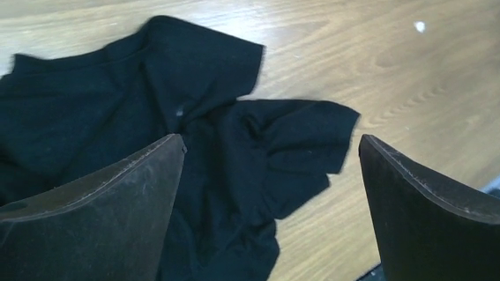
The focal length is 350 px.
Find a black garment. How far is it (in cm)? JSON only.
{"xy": [77, 113], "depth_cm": 27.0}
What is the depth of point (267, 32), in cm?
37.3
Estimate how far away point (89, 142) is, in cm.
28.0
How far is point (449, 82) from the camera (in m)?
0.527
